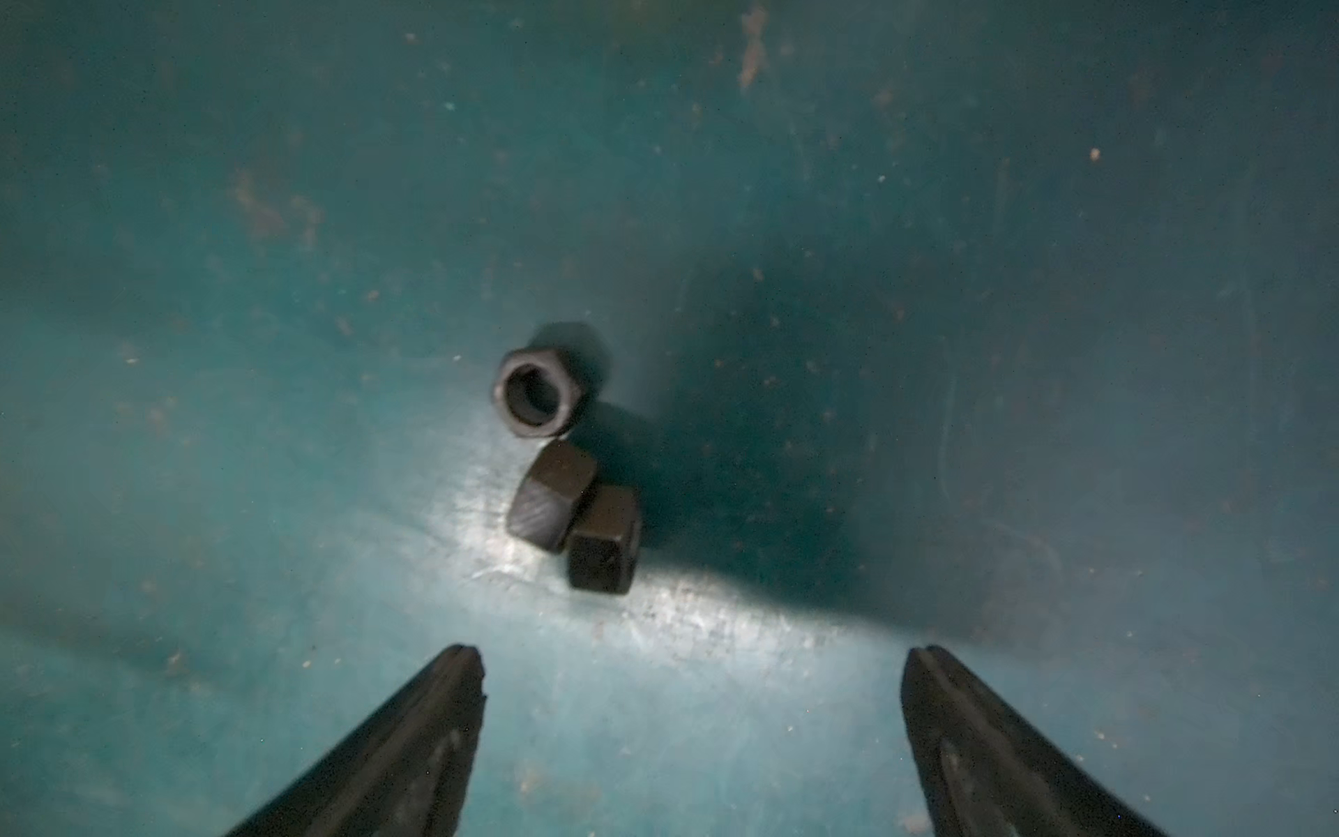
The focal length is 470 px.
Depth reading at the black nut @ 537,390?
About 10.7 centimetres.
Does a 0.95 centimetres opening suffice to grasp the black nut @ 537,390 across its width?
No
